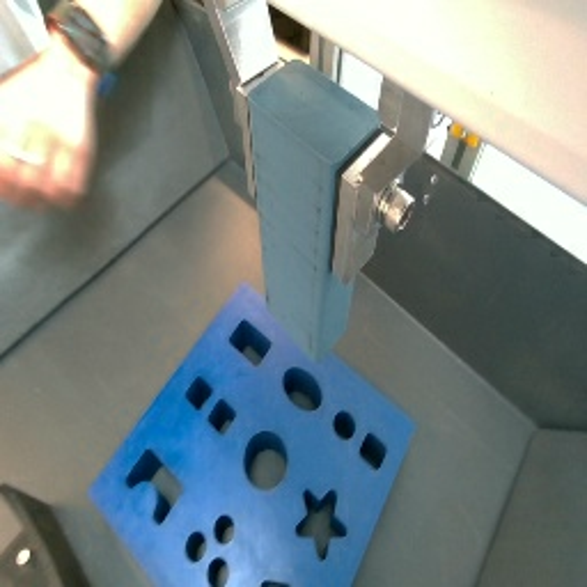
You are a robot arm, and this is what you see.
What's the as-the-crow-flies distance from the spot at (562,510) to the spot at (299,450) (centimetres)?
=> 24.5 centimetres.
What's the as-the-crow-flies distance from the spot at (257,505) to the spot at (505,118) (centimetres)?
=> 32.0 centimetres.
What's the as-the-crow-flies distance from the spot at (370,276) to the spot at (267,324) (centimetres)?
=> 16.7 centimetres.
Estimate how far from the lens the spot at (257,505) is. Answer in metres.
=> 0.327 metres.
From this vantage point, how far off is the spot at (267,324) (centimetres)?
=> 40.9 centimetres.
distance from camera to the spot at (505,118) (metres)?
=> 0.063 metres.
